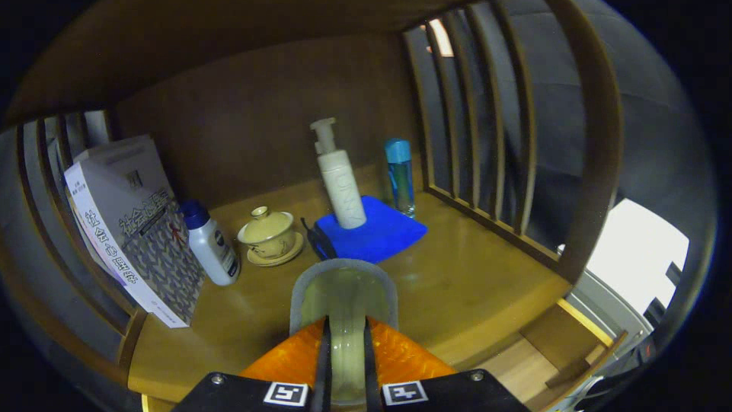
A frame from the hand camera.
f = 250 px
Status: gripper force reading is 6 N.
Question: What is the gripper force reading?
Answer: The gripper force reading is 6 N.

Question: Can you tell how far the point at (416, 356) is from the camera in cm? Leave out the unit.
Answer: 8.8

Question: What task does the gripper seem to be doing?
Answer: Handling a cup-like object at a shelf

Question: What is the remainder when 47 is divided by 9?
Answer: The remainder is 2

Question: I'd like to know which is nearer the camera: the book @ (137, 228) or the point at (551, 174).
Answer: book @ (137, 228)

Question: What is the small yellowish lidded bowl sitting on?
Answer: The lidded bowl is sitting on a small saucer.

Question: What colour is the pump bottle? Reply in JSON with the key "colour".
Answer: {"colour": "white"}

